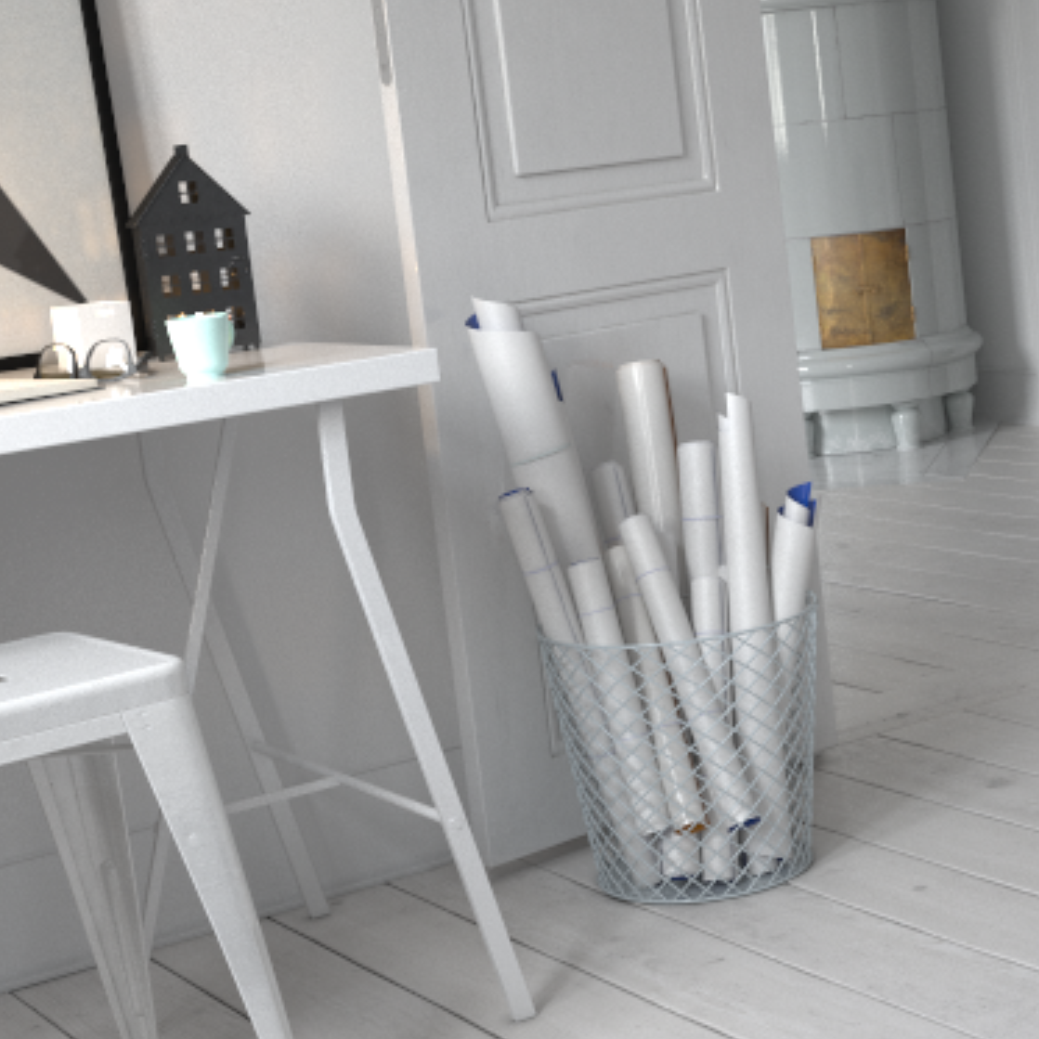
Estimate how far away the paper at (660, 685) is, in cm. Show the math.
Edges: (620, 545), (701, 866)
True span ≈ 43.4 cm
Apparent span = sqrt((701 - 620)^2 + (866 - 545)^2) = 331 px
Focal length ≈ 2470 px
Distance from the camera = focal length * true span / apparent span = 2470 * 43.4 / 331 = 323.9 cm
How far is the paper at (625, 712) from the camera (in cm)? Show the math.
Edges: (579, 560), (658, 833)
True span ≈ 36.8 cm
Apparent span = sqrt((658 - 579)^2 + (833 - 560)^2) = 284 px
Distance from the camera = focal length * true span / apparent span = 2470 * 36.8 / 284 = 320.1 cm
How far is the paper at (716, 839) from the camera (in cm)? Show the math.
Edges: (703, 576), (728, 878)
True span ≈ 40.3 cm
Apparent span = sqrt((728 - 703)^2 + (878 - 576)^2) = 303 px
Distance from the camera = focal length * true span / apparent span = 2470 * 40.3 / 303 = 328.5 cm
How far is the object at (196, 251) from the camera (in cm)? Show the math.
Edges: (178, 145), (255, 349)
True span ≈ 26.0 cm
Apparent span = sqrt((255 - 178)^2 + (349 - 145)^2) = 218 px
Distance from the camera = focal length * true span / apparent span = 2470 * 26.0 / 218 = 294.6 cm
